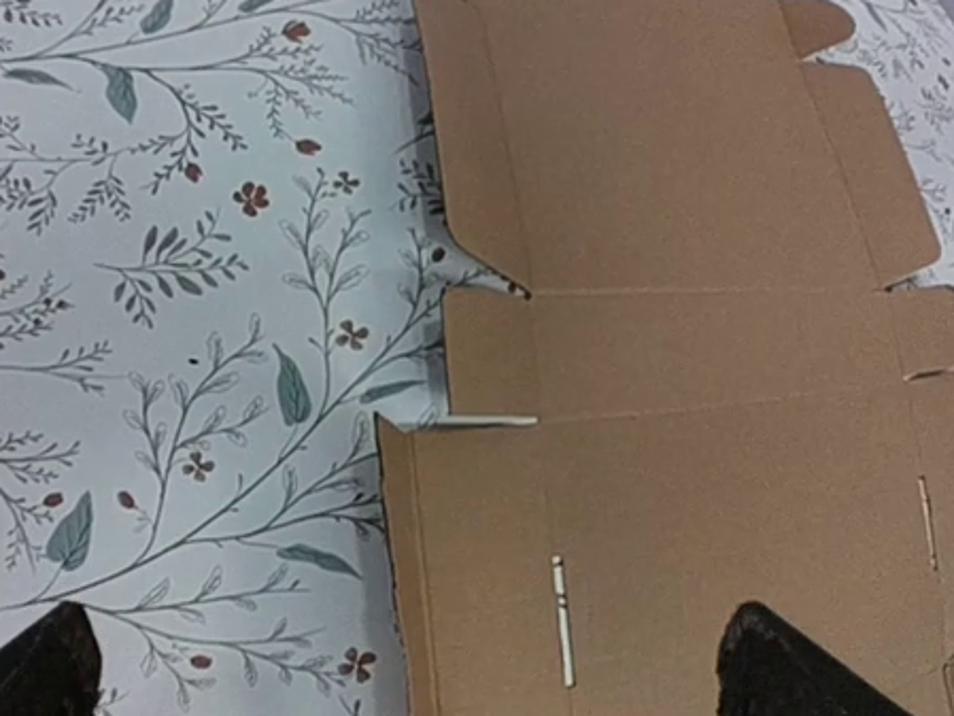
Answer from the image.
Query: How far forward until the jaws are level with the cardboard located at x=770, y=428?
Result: 21.8 cm
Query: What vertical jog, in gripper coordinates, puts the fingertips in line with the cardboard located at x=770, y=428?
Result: Down 12.5 cm
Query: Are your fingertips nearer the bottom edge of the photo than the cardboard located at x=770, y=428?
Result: Yes
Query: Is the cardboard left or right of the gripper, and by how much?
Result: Right 18.9 cm
